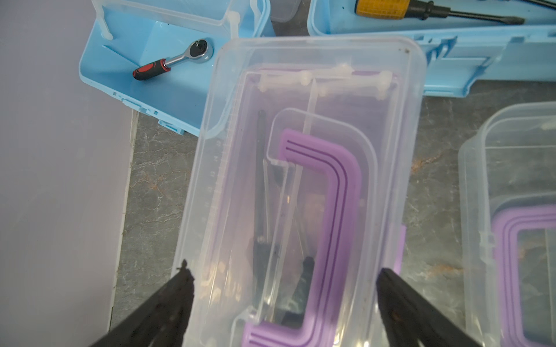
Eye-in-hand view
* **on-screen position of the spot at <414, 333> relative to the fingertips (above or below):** Below.
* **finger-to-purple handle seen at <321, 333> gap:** 43 mm.
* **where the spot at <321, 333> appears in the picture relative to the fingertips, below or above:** Below.
